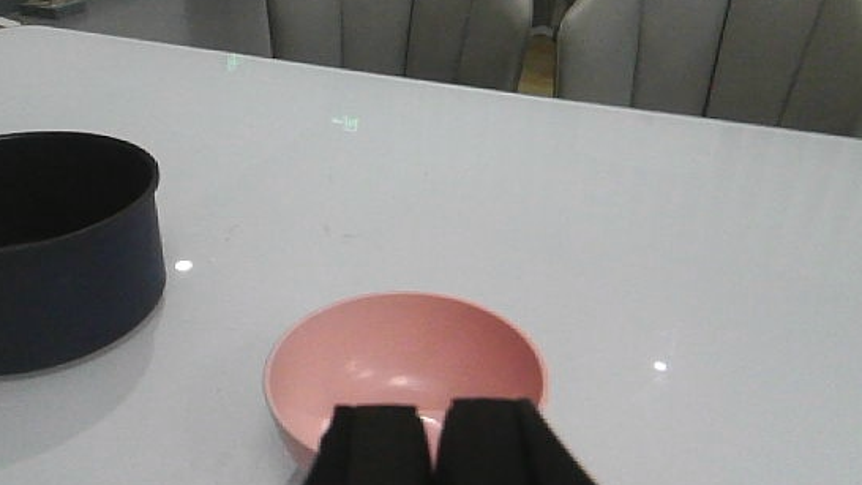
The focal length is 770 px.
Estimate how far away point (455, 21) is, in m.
1.350
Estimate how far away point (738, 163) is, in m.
0.748
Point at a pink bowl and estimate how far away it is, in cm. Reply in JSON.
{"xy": [406, 370], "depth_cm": 42.2}
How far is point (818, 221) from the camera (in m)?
0.645
